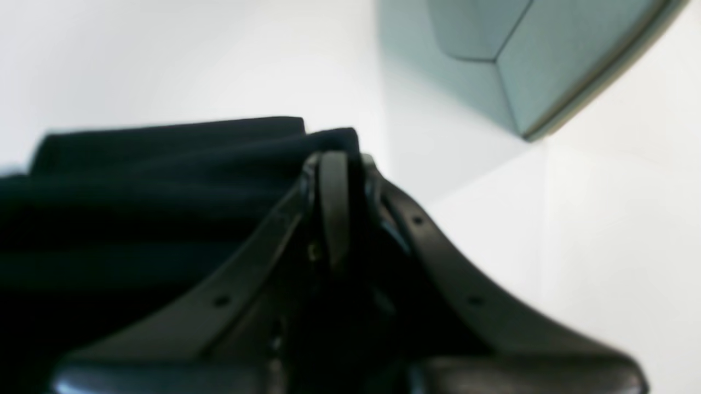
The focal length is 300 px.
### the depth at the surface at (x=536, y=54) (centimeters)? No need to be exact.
About 26 cm from the camera.

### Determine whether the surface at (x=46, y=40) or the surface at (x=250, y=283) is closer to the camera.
The surface at (x=250, y=283) is the nearer one.

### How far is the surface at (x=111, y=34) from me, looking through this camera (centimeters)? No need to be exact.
Roughly 28 cm.

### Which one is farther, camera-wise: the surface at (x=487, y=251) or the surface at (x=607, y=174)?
The surface at (x=607, y=174) sits farther back.

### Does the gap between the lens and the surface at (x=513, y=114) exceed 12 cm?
Yes.

